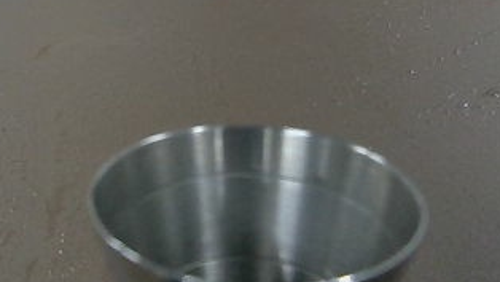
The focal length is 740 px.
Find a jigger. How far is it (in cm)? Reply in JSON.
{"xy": [261, 242], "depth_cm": 21.4}
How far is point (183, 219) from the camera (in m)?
0.21
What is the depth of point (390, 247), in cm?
20.7
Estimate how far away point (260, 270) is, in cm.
21.2
